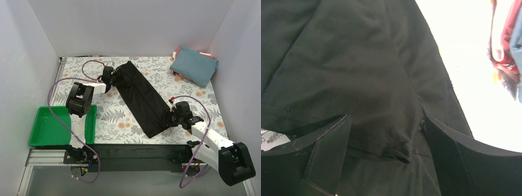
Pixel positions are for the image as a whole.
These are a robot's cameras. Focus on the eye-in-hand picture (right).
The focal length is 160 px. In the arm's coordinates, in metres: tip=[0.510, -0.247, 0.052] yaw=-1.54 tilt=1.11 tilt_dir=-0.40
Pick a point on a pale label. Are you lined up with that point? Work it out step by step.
Pale label: pixel (273, 139)
Where the gripper would land if lowered straight down: (369, 117)
Offset right in the picture ≈ -0.084 m
Offset up in the picture ≈ -0.014 m
Picture right, in the arm's axes = (cos(yaw), sin(yaw)) = (cos(-1.54), sin(-1.54)) = (0.031, -1.000)
Picture up, in the arm's axes = (-sin(yaw), cos(yaw)) = (1.000, 0.031)
Move = offset right × picture right + offset up × picture up = -0.084 × (0.031, -1.000) + (-0.014) × (1.000, 0.031) = (-0.017, 0.084) m
Goal = tip + move = (0.510, -0.247) + (-0.017, 0.084) = (0.493, -0.163) m
Distance to move = √((-0.017)² + 0.084²) = 0.086 m
Lined up (within 0.02 m)? 0.086 ≥ 0.02, so no
